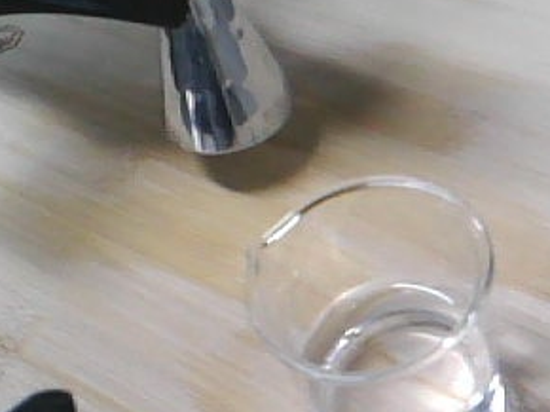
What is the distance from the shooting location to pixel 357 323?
9.44 inches

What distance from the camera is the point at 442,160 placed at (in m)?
0.276

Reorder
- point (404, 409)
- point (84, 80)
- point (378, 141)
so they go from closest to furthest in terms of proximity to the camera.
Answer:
point (404, 409), point (378, 141), point (84, 80)

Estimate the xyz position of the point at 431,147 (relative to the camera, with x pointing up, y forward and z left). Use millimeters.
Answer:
(18, 281, -48)

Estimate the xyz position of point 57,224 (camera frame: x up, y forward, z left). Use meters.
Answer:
(-0.006, 0.301, 0.067)

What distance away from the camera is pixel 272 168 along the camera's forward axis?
0.293 metres

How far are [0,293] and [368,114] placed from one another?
0.123 m

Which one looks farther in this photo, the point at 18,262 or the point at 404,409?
the point at 18,262

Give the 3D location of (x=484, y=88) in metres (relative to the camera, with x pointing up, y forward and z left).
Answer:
(0.038, 0.291, -0.067)

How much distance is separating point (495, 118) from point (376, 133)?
3.8cm

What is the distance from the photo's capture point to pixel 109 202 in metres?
0.302

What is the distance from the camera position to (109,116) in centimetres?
33.0

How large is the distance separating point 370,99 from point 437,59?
2.7 cm

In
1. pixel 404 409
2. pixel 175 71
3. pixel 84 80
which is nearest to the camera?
pixel 404 409

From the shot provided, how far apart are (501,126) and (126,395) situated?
5.26 inches

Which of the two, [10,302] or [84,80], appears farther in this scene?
[84,80]

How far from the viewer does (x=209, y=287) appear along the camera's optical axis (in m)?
0.267

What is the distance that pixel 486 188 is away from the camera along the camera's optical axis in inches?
10.40

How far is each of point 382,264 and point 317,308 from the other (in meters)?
0.022

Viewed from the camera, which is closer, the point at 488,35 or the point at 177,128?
the point at 177,128

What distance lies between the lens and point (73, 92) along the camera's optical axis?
1.129ft

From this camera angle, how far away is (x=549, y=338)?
0.227m

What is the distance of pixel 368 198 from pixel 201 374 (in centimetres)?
7.7
